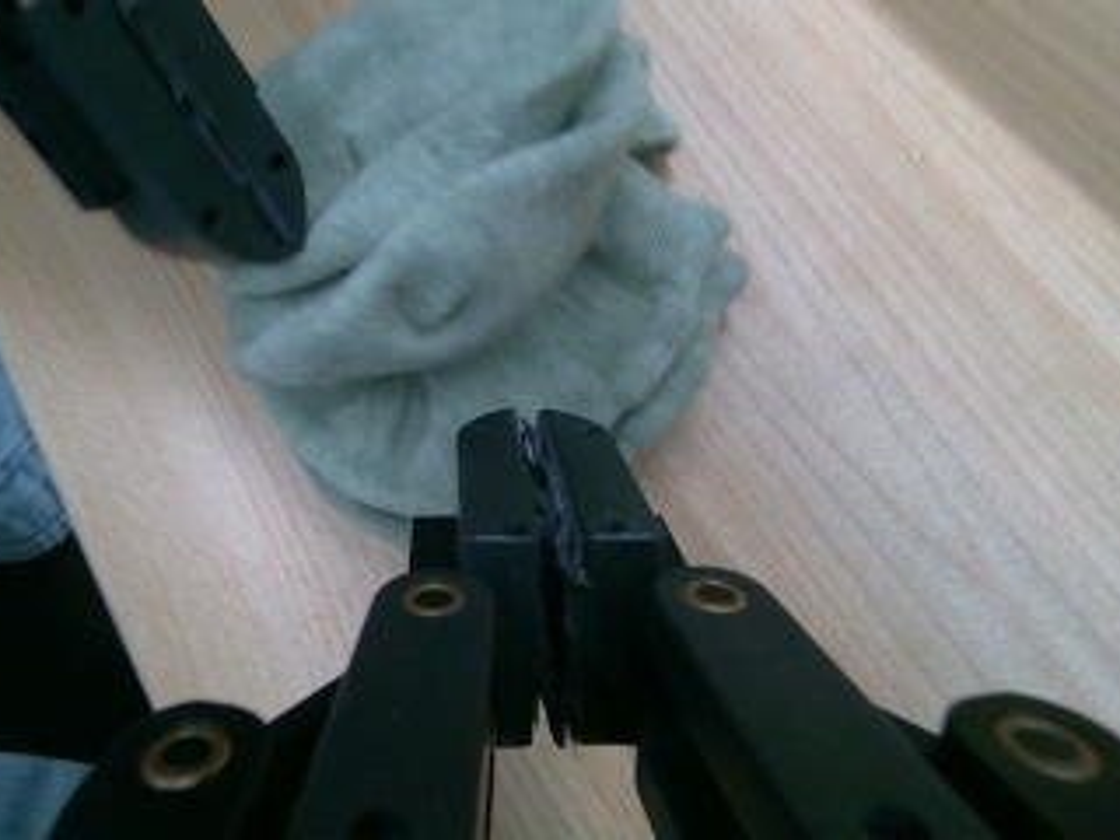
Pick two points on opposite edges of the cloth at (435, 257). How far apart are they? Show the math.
Physical span ≈ 8.7 cm
Edge pixels: (235, 356), (665, 145)
Apparent span = √((665 − 235)² + (356 − 145)²) = 479 px
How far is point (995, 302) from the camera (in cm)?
12.5
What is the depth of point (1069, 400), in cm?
11.9
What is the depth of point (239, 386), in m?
0.141
